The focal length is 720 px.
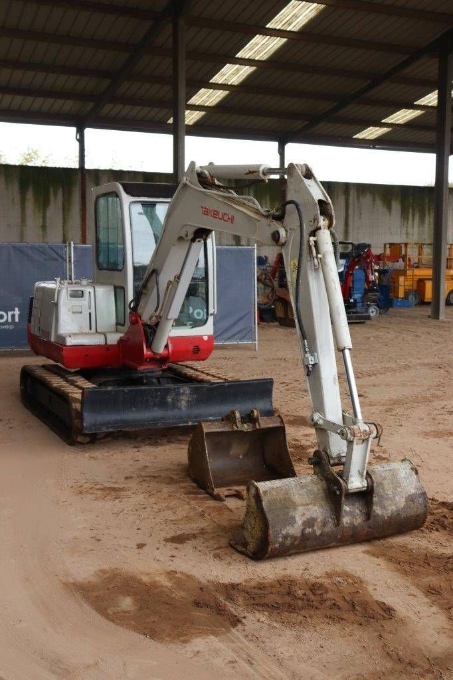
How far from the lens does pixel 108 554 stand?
15.2ft

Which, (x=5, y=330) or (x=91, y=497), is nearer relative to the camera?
(x=91, y=497)

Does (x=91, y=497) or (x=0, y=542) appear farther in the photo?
(x=91, y=497)

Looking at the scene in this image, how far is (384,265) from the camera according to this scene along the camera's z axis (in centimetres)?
2386

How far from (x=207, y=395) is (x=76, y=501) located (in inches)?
81.6

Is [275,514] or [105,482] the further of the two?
[105,482]

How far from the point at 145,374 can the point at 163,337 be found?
0.76m

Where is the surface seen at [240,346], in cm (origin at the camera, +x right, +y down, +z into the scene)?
(28, 14, 1458)

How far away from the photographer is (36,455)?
22.6 feet

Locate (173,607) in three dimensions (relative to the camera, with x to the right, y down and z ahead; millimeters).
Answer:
(-290, 1467, 3926)

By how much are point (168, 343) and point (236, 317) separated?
644cm

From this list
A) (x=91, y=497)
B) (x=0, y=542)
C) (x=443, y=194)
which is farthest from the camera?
(x=443, y=194)

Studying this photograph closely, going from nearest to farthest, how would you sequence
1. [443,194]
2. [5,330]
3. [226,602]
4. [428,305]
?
[226,602]
[5,330]
[443,194]
[428,305]

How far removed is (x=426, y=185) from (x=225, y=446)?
26.4 metres

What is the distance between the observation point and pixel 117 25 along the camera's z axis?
1659 centimetres

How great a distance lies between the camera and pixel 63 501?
18.5ft

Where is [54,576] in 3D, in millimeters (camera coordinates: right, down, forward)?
(-1042, 1427, 4324)

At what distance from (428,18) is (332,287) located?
48.4 ft

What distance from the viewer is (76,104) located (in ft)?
72.3

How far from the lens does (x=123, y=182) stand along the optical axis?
763 cm

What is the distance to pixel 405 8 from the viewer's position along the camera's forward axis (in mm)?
16562

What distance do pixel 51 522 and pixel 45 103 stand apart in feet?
62.7

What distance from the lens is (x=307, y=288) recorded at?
4.91m
